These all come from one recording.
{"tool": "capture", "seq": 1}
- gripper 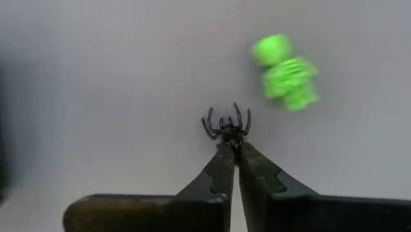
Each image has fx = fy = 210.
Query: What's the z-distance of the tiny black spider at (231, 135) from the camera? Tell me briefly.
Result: 10.6cm or so.
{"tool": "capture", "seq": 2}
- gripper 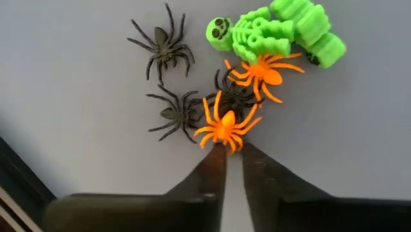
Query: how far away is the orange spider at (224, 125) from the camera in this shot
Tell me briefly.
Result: Around 10.1cm.
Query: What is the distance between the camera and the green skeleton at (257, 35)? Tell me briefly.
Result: Looks like 8.0cm.
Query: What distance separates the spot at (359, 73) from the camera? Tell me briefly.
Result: About 8.8cm from the camera.
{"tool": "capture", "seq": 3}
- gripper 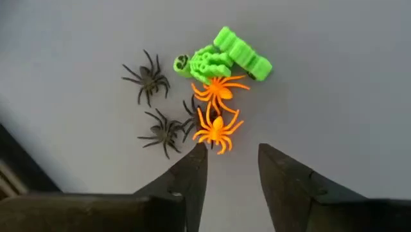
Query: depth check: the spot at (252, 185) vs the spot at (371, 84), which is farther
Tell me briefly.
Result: The farther one is the spot at (252, 185).
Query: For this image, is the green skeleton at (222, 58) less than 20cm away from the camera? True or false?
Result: True
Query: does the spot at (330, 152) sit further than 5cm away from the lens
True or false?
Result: True
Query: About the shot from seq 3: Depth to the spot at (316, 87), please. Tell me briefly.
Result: The depth is 11.4cm.
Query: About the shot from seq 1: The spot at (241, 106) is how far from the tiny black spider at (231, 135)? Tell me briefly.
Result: Roughly 1.6cm in a straight line.
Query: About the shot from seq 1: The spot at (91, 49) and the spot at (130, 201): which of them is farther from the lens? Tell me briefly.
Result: The spot at (91, 49) is farther.
